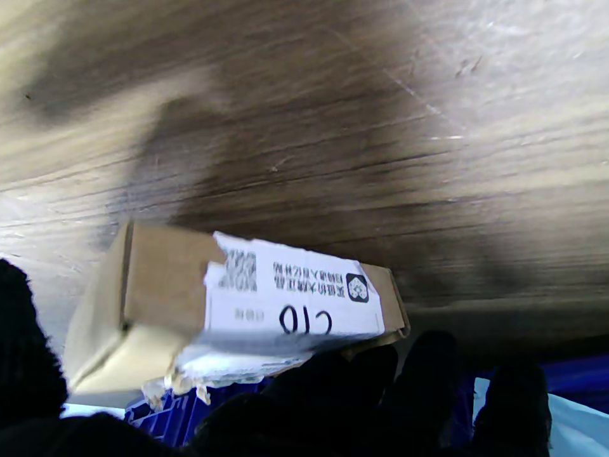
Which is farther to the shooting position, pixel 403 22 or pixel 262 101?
pixel 262 101

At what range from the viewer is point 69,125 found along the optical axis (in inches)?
4.78

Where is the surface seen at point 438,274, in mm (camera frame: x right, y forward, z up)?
(60, 154, -21)

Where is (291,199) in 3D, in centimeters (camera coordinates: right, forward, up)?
(-0.5, 13.2, 1.1)

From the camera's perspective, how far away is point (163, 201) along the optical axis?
0.471 ft

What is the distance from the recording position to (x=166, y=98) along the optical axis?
0.355 feet

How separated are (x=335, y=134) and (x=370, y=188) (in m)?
0.024

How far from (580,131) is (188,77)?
113 mm

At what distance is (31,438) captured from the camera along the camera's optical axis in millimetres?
46

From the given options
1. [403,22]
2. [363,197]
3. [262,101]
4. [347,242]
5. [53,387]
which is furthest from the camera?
[347,242]

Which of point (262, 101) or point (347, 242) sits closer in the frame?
point (262, 101)

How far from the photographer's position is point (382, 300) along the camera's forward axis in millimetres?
121

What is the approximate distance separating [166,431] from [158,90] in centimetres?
21.6

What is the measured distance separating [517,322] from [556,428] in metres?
0.060

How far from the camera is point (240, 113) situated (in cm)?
10.8

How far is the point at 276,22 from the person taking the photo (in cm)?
8.8

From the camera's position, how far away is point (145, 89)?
10.7 cm

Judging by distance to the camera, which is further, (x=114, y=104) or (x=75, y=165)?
(x=75, y=165)

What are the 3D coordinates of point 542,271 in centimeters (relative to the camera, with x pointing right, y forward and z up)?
(10.0, 14.1, -1.8)

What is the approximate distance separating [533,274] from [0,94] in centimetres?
20.9

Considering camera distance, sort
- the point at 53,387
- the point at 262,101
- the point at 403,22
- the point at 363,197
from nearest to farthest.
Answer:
the point at 53,387 < the point at 403,22 < the point at 262,101 < the point at 363,197

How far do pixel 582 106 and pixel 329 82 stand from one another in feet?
0.223

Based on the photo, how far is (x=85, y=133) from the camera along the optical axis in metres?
0.123
